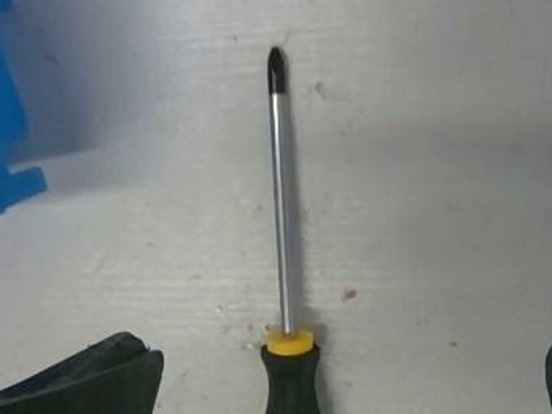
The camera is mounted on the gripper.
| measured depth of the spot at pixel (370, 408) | 26 cm |
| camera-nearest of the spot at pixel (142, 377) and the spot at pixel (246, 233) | the spot at pixel (142, 377) |
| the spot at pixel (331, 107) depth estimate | 23 cm |
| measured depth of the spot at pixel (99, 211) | 26 cm |
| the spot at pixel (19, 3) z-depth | 25 cm |
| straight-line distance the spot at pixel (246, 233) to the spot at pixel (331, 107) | 5 cm |
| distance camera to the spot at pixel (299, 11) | 23 cm |
